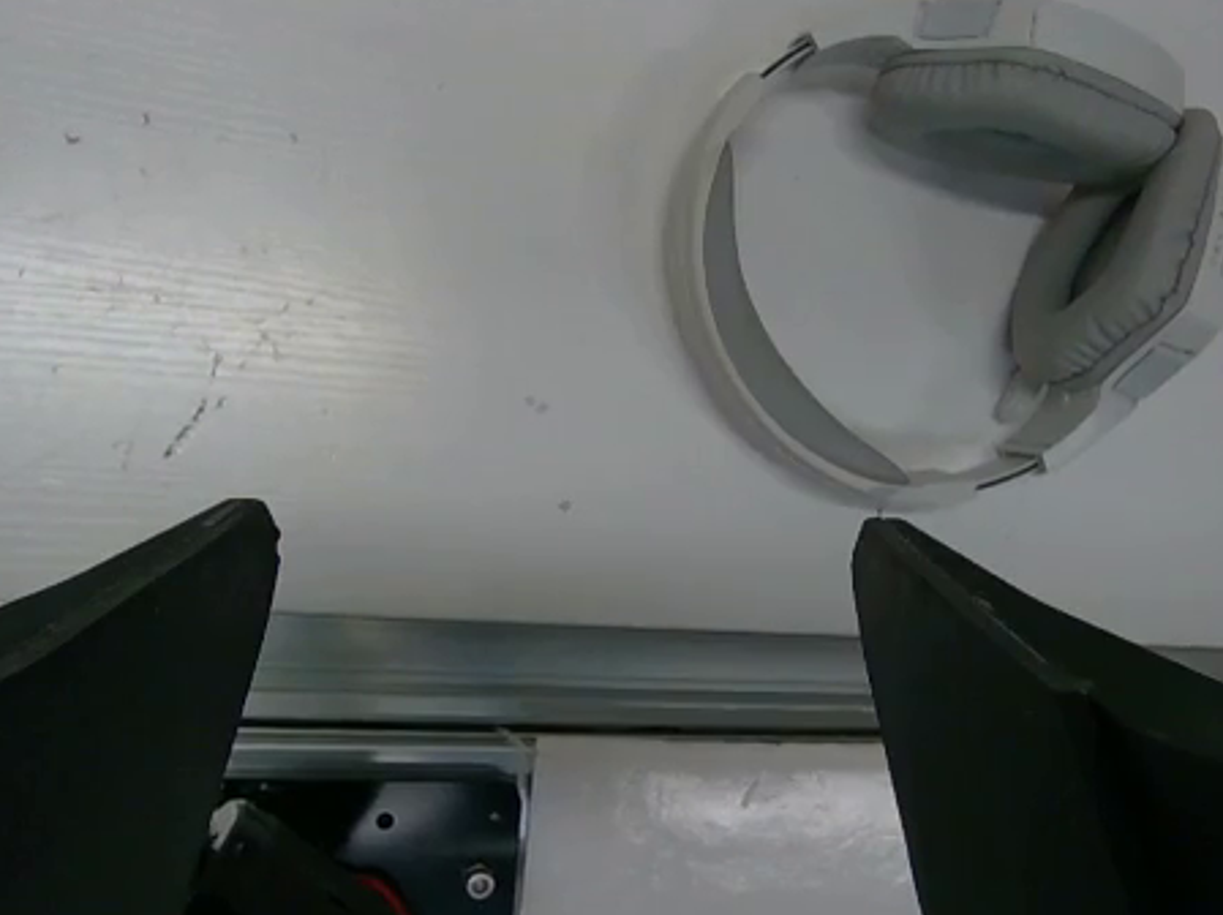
Which vertical edge of the picture, left or right, is nearest to the earcup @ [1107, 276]?
[1] left
[2] right
Answer:
[2] right
If each object's y is its pixel distance from the top edge of the image, which is farther from zero, the earcup or the headphones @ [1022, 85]?
[1] the headphones
[2] the earcup
Answer:
[2] the earcup
